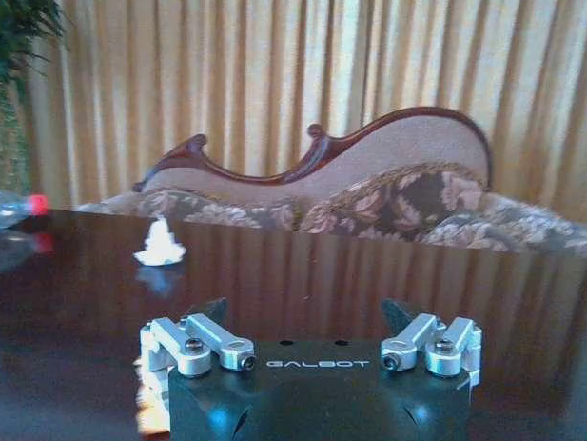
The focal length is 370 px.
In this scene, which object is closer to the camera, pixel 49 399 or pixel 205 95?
pixel 49 399

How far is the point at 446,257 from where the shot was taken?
1.660 feet

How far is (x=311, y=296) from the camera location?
39.1cm

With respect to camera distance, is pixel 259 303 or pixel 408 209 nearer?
pixel 259 303

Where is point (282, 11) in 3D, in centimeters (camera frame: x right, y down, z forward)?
(-6.4, -117.8, 208.8)

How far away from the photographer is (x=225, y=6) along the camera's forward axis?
2.11 metres

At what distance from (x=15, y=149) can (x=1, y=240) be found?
5.638ft

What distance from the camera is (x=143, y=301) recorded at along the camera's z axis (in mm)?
368

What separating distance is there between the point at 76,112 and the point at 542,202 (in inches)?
113.59

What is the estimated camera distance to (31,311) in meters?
0.34

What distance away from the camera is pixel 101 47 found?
2238 millimetres

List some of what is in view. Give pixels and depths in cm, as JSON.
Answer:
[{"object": "bottle", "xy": [10, 208], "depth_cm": 53.9}, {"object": "scrap", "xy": [151, 413], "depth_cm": 23.8}, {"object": "paper wad", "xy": [161, 245], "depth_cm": 44.5}]

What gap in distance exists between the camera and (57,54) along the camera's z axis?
226.2 cm

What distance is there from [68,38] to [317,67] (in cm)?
153.8

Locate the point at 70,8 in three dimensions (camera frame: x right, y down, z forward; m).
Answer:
(-1.333, -1.272, 2.187)

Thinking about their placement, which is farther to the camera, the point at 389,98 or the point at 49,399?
the point at 389,98

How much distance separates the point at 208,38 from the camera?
2165 mm

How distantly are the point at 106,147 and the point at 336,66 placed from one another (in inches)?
60.49
